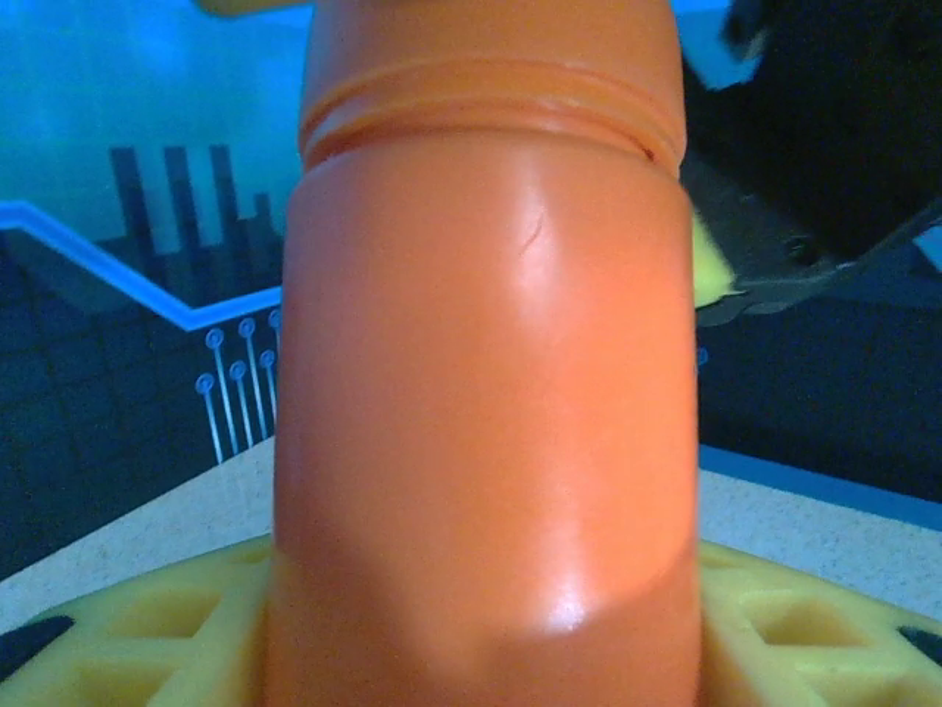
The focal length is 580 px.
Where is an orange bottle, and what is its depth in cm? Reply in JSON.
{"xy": [486, 368], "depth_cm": 5.0}
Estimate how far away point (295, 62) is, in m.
0.555
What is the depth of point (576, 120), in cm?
5.6
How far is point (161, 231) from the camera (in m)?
0.474
